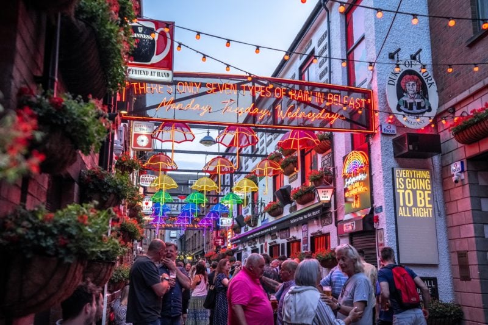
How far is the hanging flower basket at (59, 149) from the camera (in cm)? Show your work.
Endpoints: (57, 130), (57, 174)
True span: about 30.8 cm
Span in pixels = 174 - 130 = 44 px
Focal length: about 470 px
Depth = focal length * true span / span in pixels = 470 * 30.8 / 44 = 329.0 cm
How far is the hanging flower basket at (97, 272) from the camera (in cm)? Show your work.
Endpoints: (108, 261), (97, 286)
True span: about 27.0 cm
Span in pixels = sqrt((108 - 97)^2 + (286 - 261)^2) = 27 px
Depth = focal length * true span / span in pixels = 470 * 27.0 / 27 = 470.0 cm
